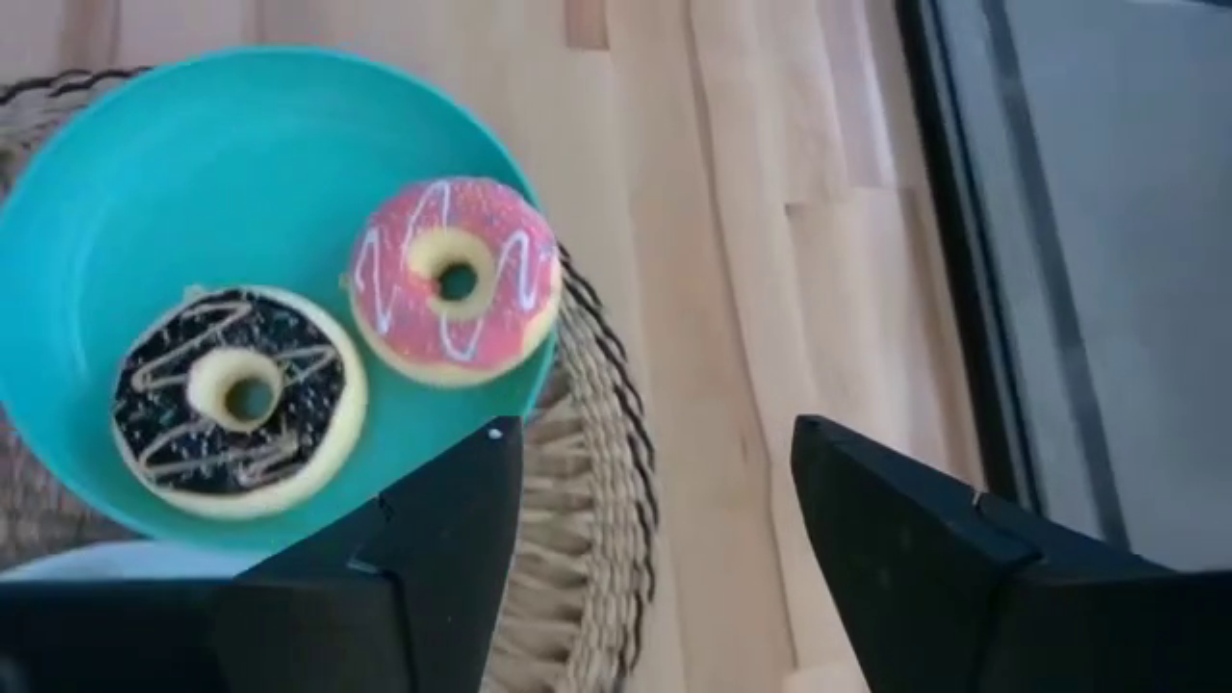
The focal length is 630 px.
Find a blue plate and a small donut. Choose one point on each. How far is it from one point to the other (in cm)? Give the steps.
Blue plate: at (206, 183), depth ≈ 25.8 cm
Small donut: at (455, 224), depth ≈ 23.7 cm
Gap across the image ≈ 11.1 cm
Depth gap = 25.8 − 23.7 = 2.1 cm
Total distance = √(gap across the image² + depth gap²) = √(11.1² + 2.1²) = 11.3 cm
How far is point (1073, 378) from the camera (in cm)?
36.7
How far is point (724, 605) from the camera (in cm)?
29.2
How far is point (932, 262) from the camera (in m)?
0.354
